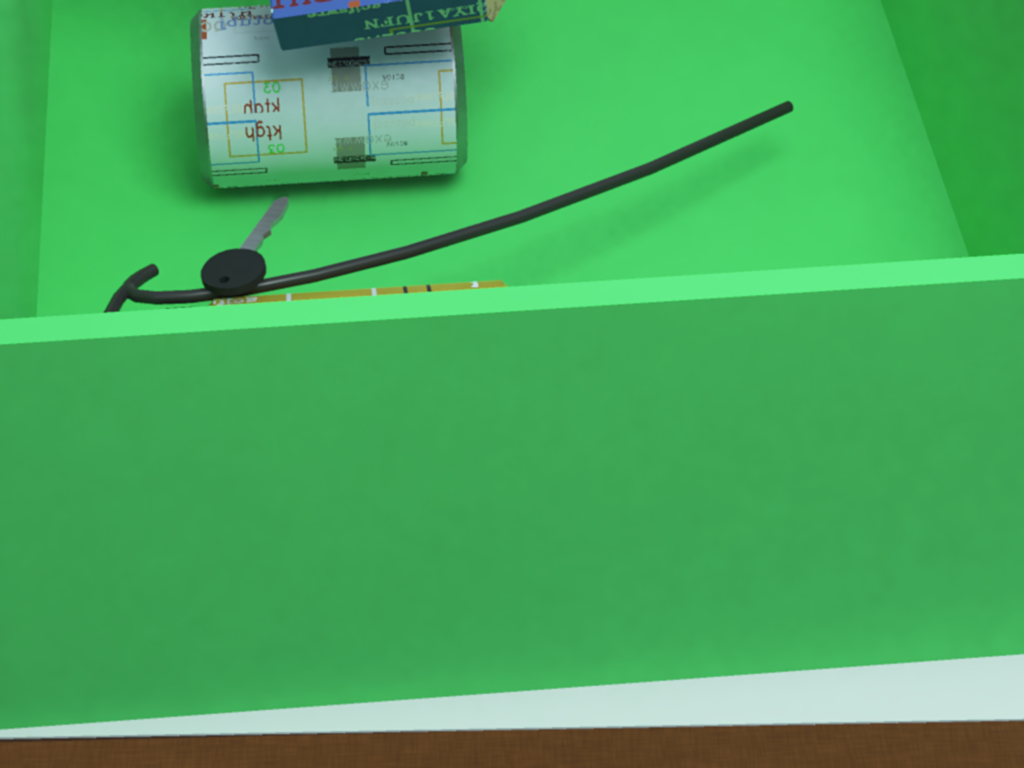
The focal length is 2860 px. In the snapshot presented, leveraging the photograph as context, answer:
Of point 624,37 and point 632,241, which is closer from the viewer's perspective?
point 632,241

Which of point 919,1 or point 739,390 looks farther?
point 919,1

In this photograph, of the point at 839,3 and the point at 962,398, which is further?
the point at 839,3

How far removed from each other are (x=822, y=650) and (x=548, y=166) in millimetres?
304

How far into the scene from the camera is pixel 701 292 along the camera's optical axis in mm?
882

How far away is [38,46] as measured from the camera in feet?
4.02

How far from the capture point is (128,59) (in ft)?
4.18

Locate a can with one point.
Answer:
(323, 103)

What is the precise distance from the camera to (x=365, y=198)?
3.921ft

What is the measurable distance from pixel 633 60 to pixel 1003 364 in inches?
15.74

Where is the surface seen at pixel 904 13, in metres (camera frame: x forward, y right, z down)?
(1.256, 0.172, -0.163)

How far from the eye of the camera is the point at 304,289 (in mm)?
1150

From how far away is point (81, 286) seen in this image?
115.2 centimetres

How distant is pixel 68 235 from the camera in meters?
1.18

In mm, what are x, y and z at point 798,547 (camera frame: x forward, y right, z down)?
(954, 95, 54)

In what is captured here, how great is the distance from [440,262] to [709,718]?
0.870ft

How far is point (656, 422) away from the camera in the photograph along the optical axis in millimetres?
911

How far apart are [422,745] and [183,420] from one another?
97.2 centimetres
